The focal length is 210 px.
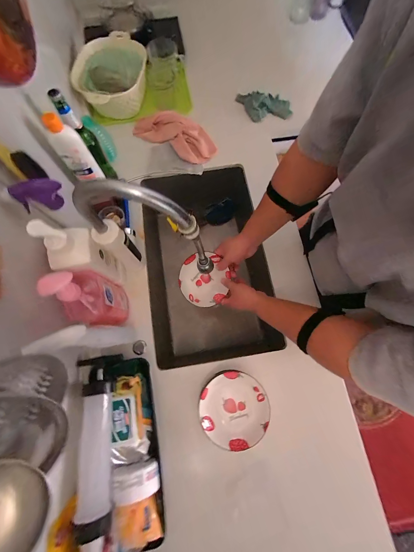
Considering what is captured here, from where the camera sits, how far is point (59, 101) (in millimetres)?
454

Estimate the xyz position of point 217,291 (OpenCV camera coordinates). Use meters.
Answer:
(0.031, 0.045, 0.628)

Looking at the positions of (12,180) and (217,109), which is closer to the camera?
(12,180)

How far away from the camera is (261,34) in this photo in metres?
1.099

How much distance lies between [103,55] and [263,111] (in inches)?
22.51

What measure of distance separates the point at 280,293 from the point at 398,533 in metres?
1.341

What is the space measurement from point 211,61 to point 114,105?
823 millimetres

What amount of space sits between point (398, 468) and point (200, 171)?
6.051ft

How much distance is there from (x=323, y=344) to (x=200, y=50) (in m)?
1.461

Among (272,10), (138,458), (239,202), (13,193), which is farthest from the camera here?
(272,10)

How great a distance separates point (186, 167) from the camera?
705 mm

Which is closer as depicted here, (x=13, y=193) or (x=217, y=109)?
(x=13, y=193)

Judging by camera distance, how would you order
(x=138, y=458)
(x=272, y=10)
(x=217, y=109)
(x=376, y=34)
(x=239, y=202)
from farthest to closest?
1. (x=217, y=109)
2. (x=272, y=10)
3. (x=239, y=202)
4. (x=138, y=458)
5. (x=376, y=34)

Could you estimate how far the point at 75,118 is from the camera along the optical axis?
500 millimetres

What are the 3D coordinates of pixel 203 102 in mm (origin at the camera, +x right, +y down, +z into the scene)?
(-19, -1061, 1309)

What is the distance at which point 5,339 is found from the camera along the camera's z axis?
0.317 m

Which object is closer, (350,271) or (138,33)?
(350,271)

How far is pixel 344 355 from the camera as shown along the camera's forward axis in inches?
13.53

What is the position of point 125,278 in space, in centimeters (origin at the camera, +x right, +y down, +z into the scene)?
(-22.1, 0.7, 57.9)

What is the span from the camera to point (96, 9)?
793mm

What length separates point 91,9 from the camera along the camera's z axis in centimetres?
77.9

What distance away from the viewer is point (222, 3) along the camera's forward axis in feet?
3.076

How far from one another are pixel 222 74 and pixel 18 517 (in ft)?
5.659
